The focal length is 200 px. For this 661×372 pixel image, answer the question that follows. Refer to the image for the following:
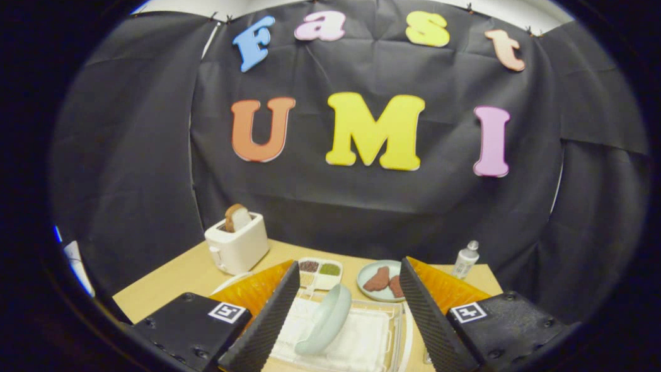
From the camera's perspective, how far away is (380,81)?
0.648 meters

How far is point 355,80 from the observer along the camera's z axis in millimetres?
661

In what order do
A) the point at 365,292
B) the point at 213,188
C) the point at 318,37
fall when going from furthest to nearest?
the point at 213,188 → the point at 318,37 → the point at 365,292

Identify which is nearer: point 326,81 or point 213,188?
point 326,81

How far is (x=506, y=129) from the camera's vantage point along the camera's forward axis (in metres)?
0.554

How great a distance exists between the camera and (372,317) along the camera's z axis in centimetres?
39.9

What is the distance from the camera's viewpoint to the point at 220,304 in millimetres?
69

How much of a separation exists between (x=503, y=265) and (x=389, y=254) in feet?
2.133

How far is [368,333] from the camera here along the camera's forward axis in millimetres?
345

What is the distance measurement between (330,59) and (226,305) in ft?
2.821

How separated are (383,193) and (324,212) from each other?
0.813 ft

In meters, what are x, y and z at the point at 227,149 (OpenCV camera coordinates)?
(-0.481, -0.186, 0.837)

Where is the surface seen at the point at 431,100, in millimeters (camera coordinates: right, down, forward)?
(370, -368, 624)

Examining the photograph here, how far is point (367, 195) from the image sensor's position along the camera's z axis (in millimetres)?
758

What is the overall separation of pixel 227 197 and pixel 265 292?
93.2cm

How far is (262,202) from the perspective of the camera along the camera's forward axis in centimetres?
86.6

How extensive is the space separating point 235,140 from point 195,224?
59.8cm

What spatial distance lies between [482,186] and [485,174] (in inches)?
2.14

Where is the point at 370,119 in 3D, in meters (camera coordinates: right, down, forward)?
(0.142, -0.277, 0.691)

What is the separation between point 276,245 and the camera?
780mm

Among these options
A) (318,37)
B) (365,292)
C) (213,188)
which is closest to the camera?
(365,292)

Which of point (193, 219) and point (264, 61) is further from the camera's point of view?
point (193, 219)

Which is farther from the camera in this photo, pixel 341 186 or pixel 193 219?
pixel 193 219
